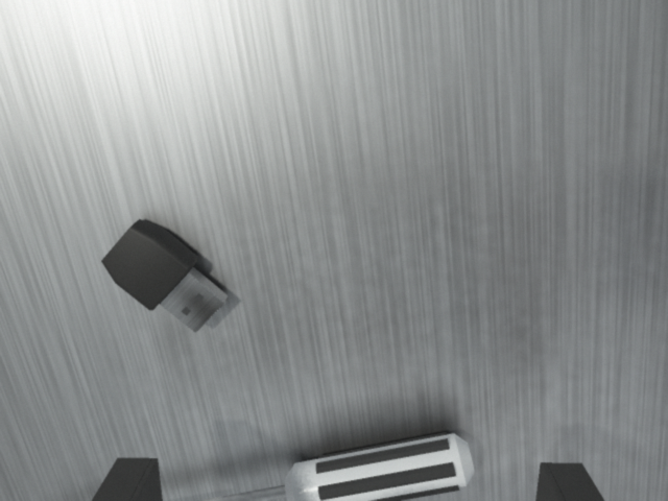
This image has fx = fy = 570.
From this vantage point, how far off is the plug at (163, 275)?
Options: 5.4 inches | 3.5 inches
5.4 inches
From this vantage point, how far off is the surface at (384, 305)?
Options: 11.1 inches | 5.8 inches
5.8 inches
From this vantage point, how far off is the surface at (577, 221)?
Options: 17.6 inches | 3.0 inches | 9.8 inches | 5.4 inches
5.4 inches
